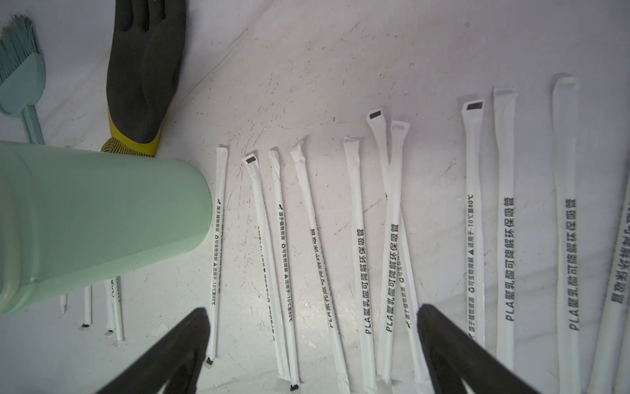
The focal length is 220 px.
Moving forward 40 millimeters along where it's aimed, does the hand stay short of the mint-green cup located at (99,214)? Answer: Yes
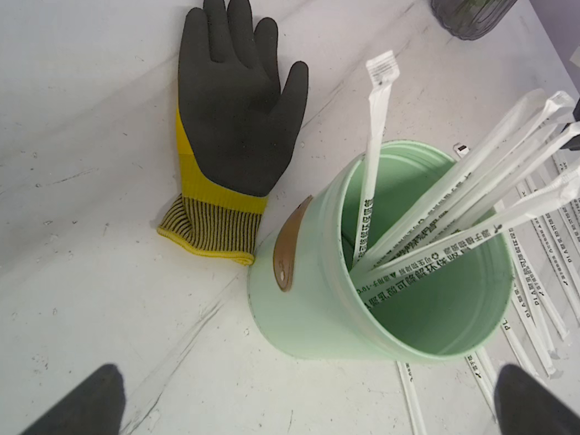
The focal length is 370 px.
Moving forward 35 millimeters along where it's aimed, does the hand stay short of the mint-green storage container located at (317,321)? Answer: Yes
